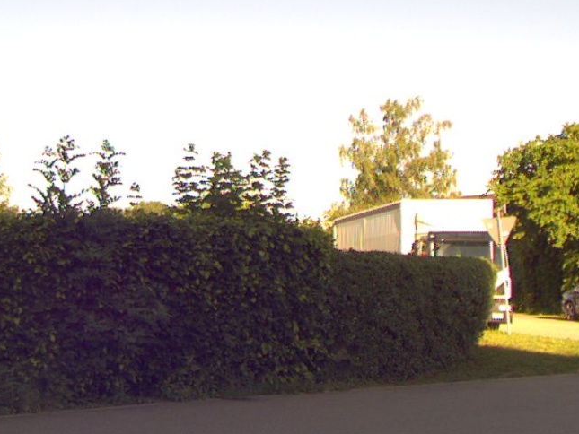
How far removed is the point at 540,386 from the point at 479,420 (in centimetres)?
315

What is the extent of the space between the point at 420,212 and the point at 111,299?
1703cm

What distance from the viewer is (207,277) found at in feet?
33.3

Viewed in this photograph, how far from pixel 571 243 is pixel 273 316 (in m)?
27.1

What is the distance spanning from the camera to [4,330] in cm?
864

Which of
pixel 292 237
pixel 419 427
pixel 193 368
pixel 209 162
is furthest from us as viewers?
pixel 209 162

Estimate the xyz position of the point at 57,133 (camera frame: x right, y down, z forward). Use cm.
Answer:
(-243, -86, 907)

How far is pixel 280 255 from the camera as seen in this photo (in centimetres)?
1080

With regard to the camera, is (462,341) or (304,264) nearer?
(304,264)

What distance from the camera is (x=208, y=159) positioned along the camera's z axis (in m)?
11.3

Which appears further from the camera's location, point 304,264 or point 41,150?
point 304,264

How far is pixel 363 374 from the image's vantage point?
1187 centimetres

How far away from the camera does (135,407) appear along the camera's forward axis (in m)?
8.75

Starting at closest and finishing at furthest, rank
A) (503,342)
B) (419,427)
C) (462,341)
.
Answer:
(419,427), (462,341), (503,342)

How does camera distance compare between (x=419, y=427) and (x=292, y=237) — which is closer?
(x=419, y=427)

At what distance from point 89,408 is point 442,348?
6.88 meters

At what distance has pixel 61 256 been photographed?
902 centimetres

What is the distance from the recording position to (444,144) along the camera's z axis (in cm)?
5822

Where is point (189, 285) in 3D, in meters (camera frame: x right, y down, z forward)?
(-1.14, 0.75, 10.01)

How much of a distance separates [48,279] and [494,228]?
15137mm

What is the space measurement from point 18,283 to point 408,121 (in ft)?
169

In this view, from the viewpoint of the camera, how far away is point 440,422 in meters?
8.74

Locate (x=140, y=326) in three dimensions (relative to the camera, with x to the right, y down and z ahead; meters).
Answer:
(-1.61, 1.14, 9.40)
